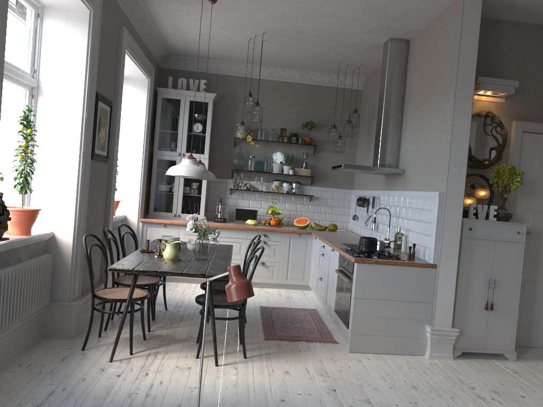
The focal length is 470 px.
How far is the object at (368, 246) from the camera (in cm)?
446.5
